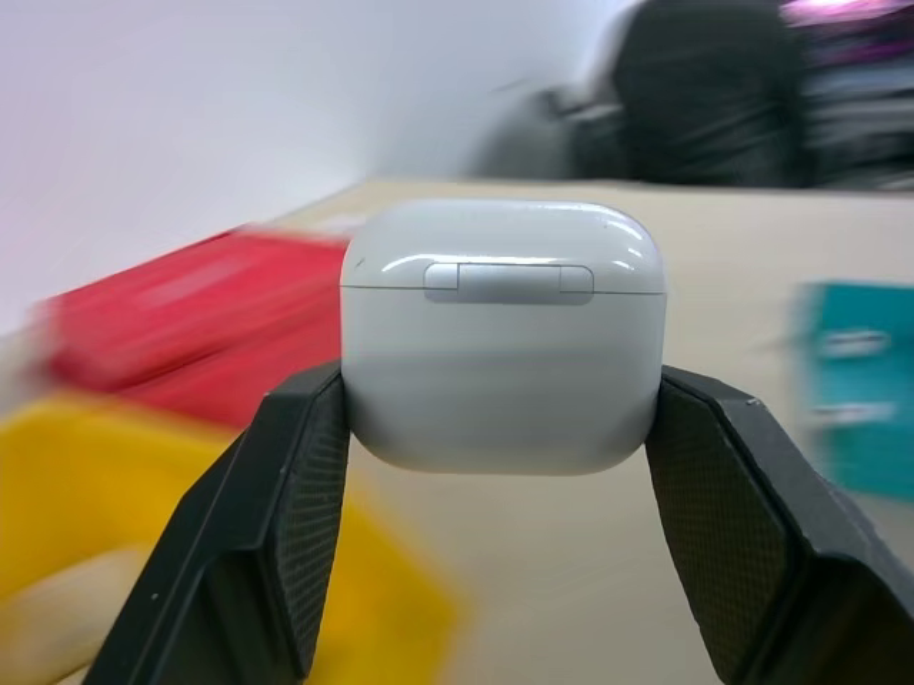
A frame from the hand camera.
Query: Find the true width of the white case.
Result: 0.050 meters
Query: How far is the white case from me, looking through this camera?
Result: 0.086 meters
